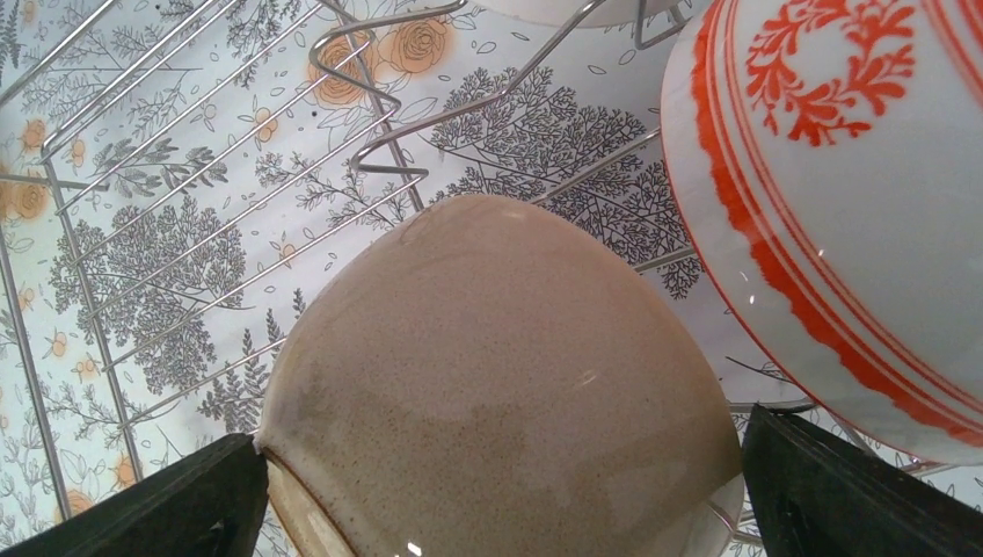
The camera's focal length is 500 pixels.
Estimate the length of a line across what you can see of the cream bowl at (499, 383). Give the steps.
True span ≈ 8.5 cm
Opposite edges: (271, 375), (714, 375)
Span in pixels = 714 - 271 = 443 px
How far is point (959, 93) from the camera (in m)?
0.063
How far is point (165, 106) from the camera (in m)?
0.276
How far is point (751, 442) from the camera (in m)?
0.093
